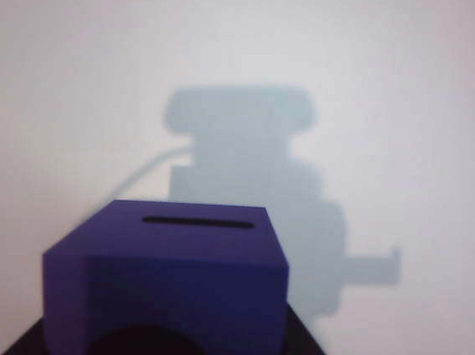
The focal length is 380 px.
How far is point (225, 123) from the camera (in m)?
0.227
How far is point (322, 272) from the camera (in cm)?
21.9
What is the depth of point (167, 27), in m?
0.231
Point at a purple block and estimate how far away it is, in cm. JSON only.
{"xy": [197, 271], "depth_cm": 7.3}
